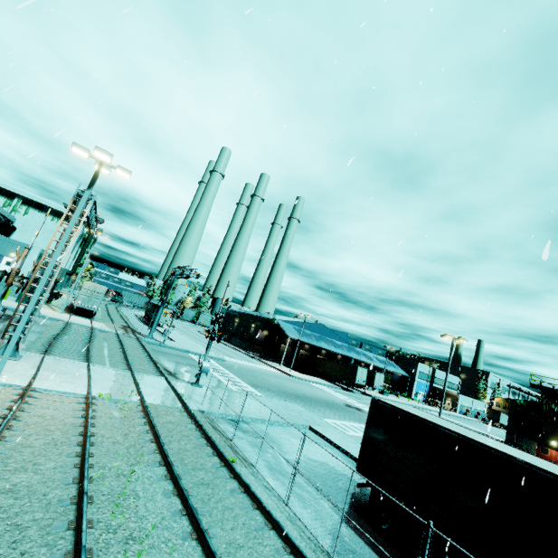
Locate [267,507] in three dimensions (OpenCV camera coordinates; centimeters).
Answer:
(-31, 623, 794)

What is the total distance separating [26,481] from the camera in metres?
6.52

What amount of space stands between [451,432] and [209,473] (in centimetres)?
771

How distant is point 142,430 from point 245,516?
517cm

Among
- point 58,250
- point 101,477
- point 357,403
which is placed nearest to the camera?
point 101,477

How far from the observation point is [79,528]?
5629 mm

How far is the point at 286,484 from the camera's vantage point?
1040 centimetres

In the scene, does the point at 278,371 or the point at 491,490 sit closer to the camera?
the point at 491,490

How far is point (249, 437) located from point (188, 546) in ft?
26.5

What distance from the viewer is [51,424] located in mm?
9232

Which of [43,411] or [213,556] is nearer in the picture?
[213,556]

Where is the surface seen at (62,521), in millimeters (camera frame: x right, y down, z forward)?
(-4235, 4765, 5782)

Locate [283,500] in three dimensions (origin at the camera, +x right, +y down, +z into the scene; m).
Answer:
(0.15, 6.93, 9.11)

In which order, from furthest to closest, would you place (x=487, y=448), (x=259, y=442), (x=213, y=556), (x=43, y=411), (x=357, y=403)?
(x=357, y=403)
(x=259, y=442)
(x=43, y=411)
(x=487, y=448)
(x=213, y=556)

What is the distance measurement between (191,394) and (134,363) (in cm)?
658

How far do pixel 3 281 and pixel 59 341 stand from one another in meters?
23.1

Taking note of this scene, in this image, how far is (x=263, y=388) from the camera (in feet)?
90.9

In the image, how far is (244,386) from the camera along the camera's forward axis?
25.7 metres

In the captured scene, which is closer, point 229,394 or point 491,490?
point 491,490

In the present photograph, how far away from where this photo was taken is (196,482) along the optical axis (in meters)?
8.52

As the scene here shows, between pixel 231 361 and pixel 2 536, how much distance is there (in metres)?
35.7

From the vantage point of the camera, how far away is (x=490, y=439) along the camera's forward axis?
32.3ft

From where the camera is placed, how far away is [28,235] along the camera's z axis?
5404 cm
